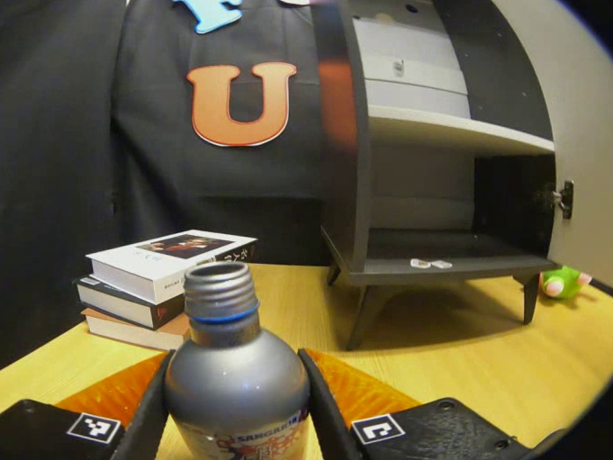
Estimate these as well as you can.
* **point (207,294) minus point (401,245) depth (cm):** -34.1
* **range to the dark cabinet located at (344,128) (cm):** 31.7
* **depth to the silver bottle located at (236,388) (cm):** 8.1
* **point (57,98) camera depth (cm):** 43.7
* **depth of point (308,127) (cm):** 67.8
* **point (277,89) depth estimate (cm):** 66.6
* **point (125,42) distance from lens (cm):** 57.9
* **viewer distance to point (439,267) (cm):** 31.7
